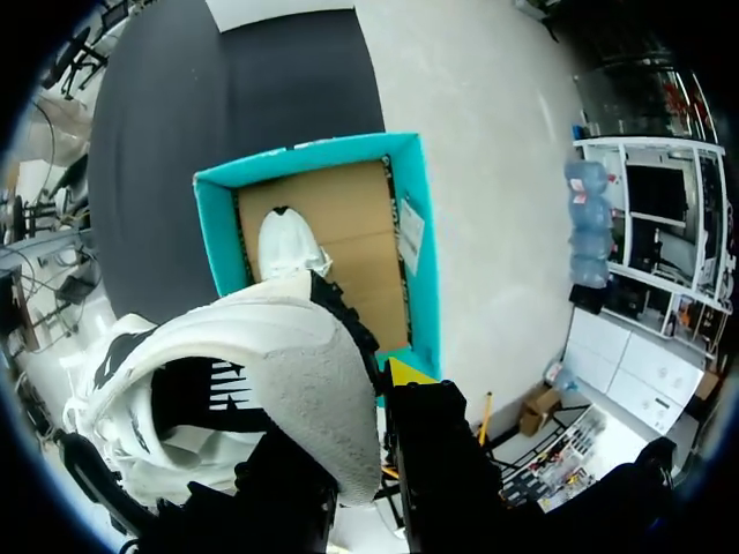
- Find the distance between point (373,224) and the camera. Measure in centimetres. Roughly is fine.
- About 44 centimetres
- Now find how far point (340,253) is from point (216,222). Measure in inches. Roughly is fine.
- About 9 inches
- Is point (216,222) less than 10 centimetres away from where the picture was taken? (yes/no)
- No
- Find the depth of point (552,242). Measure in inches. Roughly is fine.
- About 64 inches
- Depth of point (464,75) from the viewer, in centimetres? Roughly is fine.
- About 114 centimetres
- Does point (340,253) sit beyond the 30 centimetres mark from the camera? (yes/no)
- Yes
